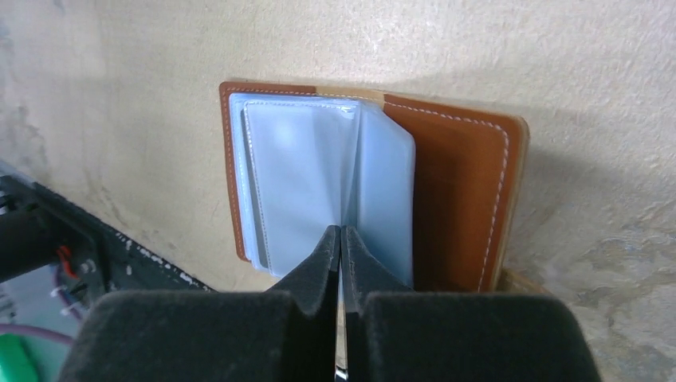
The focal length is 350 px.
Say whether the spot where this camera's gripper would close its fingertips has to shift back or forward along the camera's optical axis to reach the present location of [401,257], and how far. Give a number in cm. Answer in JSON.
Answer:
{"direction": "back", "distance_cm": 1.8}

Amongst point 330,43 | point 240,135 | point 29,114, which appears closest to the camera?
point 330,43

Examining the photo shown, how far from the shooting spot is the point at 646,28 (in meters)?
0.09

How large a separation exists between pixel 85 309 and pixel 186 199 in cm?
28.7

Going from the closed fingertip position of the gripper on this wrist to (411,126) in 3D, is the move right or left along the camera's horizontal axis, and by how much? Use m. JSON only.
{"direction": "right", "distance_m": 0.026}

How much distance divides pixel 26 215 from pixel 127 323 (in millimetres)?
427

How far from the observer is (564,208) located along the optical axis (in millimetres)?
118

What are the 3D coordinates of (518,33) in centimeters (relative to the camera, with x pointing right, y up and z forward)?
(5.5, 5.2, 10.8)

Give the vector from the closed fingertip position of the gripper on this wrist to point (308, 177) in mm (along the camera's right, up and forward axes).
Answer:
(-14, 23, 2)

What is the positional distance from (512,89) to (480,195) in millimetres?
37

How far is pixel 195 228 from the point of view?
0.785 feet

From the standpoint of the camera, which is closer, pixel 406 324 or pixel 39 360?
pixel 406 324

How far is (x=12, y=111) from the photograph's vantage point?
33.8cm

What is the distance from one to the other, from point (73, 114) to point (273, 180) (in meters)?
0.23

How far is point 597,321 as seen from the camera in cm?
12.5

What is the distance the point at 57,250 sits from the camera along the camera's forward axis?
1.146ft

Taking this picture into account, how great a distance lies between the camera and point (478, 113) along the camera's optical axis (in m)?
0.12

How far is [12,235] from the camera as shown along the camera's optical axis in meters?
0.32

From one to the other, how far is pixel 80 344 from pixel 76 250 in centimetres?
39.0

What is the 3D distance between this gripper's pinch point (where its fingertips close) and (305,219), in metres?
0.02

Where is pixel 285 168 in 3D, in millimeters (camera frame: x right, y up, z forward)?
(-26, 13, 156)

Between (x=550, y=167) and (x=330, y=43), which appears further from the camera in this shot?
(x=330, y=43)

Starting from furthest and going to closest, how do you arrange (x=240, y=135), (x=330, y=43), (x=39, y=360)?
(x=39, y=360) → (x=240, y=135) → (x=330, y=43)

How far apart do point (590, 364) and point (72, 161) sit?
1.261ft

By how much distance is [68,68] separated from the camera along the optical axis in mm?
256

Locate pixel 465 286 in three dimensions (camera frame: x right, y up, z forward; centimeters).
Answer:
(4.6, -3.4, 13.1)

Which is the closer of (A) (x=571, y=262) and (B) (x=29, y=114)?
(A) (x=571, y=262)
